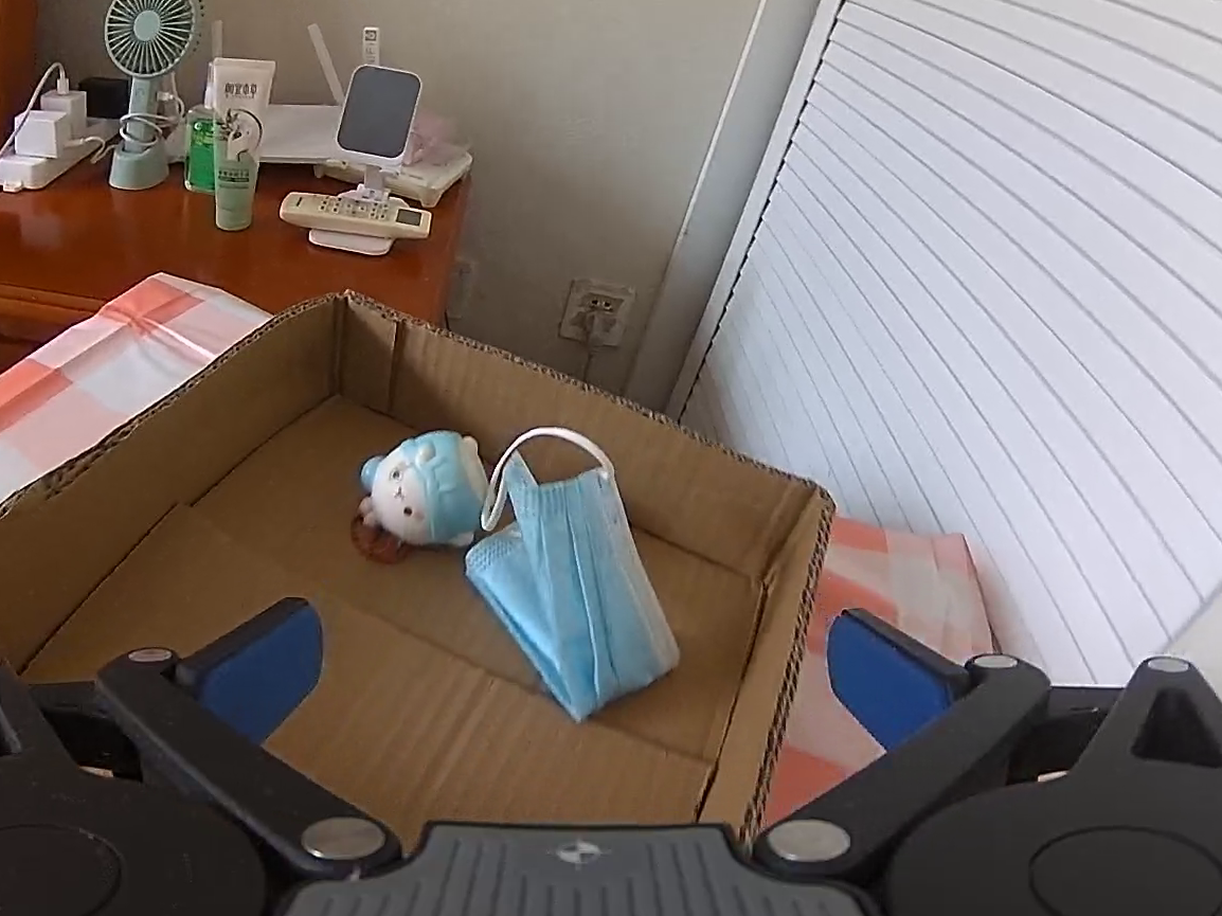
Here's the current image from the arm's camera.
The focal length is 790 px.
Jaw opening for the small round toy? 53 mm wide.
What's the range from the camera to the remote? Approximately 658 mm.
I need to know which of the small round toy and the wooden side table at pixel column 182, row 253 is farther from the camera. The wooden side table.
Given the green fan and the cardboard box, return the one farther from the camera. The green fan is deeper.
